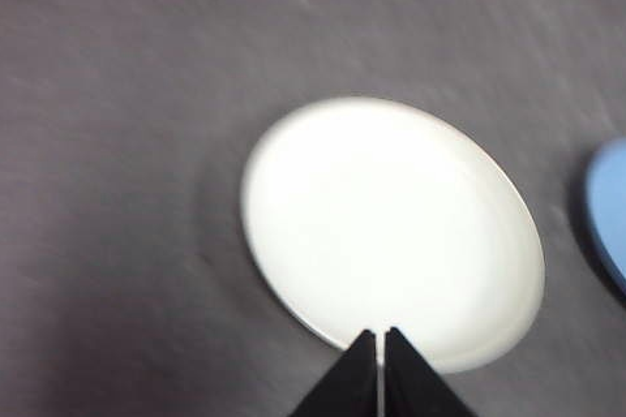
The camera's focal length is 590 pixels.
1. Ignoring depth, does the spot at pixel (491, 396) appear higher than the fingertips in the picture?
no
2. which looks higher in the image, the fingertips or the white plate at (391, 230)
the white plate at (391, 230)
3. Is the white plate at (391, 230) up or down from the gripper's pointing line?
down
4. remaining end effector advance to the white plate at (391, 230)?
264 mm
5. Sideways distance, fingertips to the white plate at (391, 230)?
6 mm to the right
